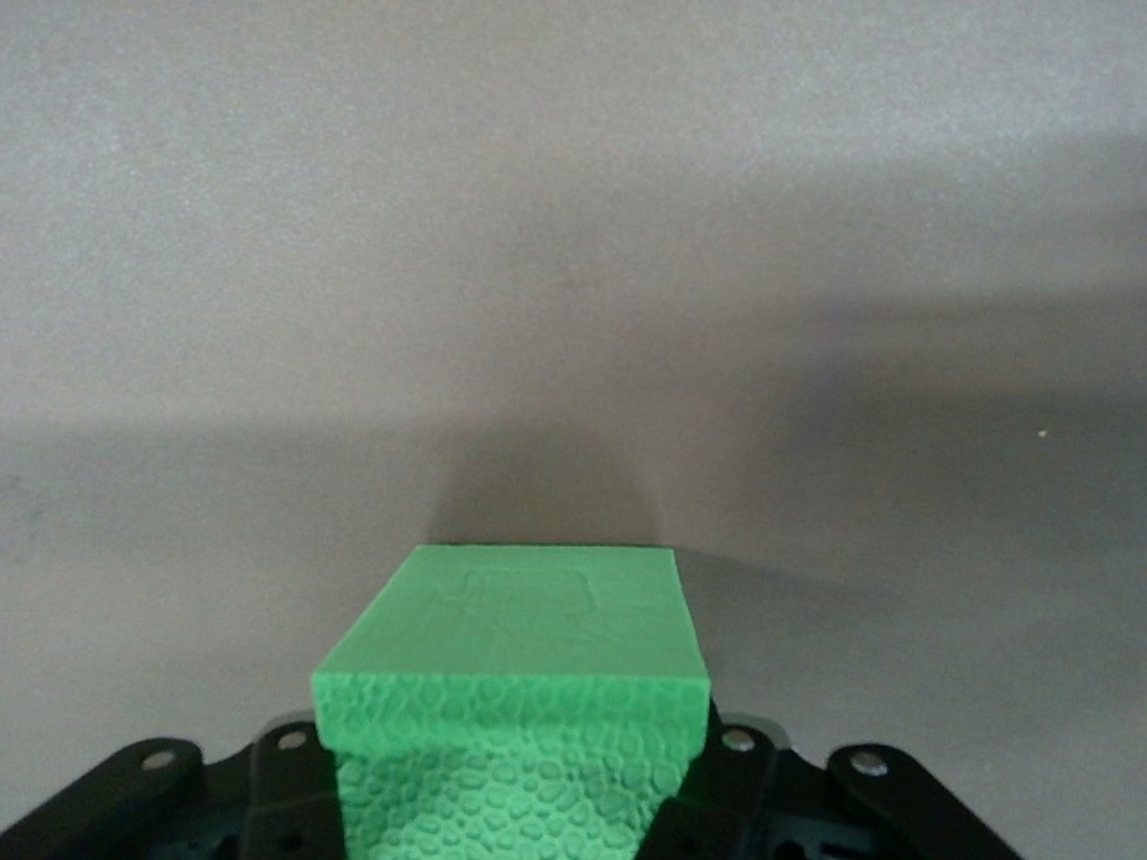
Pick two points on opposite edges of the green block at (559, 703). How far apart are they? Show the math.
Real size ~ 5.8 cm
Edge pixels: (316, 703), (707, 703)
Apparent size = 707 - 316 = 391 px
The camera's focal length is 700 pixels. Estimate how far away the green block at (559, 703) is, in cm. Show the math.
Depth = focal length * real size / apparent size = 700 * 5.8 / 391 = 10.4 cm
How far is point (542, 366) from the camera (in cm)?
15.6
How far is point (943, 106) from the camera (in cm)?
14.5
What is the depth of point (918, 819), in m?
0.094
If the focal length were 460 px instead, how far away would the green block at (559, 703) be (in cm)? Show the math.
Depth = focal length * real size / apparent size = 460 * 5.8 / 391 = 6.8 cm
